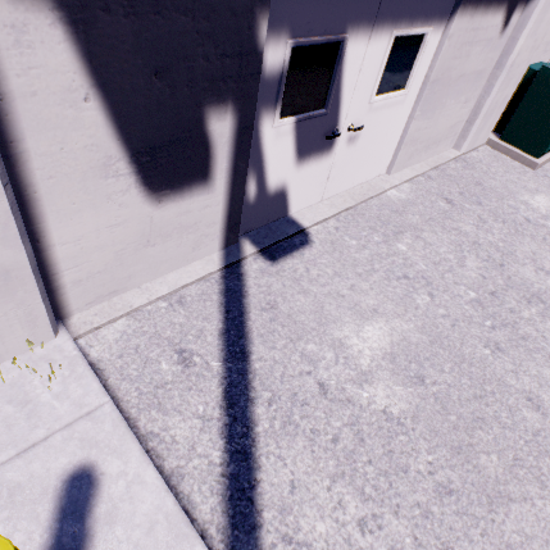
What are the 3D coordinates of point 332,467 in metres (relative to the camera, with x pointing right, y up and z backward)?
(0.44, -1.47, -3.17)

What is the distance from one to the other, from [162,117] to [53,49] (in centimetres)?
83

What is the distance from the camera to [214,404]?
3.37m

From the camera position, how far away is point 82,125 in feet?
8.63

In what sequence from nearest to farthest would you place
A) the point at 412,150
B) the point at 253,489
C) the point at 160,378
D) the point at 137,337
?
the point at 253,489
the point at 160,378
the point at 137,337
the point at 412,150

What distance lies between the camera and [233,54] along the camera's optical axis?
9.99 feet

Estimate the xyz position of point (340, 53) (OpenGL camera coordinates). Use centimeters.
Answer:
(64, 217, -393)

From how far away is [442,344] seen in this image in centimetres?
420

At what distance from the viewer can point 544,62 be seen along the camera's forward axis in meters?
7.89

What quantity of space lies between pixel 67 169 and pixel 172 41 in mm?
1099

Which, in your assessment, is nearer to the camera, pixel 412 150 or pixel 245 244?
pixel 245 244

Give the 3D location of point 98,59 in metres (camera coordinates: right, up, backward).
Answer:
(-1.06, 1.29, -2.44)

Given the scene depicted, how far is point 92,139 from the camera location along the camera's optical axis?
2.74 meters

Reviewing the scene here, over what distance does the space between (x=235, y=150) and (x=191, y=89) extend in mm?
787

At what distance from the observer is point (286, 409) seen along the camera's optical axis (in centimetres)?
344

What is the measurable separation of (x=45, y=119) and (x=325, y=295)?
296 centimetres

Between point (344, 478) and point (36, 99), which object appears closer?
point (36, 99)

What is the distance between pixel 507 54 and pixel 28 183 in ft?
22.6

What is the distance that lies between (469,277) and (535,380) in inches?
55.2

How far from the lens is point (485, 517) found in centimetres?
310

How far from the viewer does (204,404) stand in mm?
3351

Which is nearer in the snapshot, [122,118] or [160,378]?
[122,118]

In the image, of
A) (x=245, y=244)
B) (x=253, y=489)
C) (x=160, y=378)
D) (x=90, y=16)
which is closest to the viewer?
(x=90, y=16)
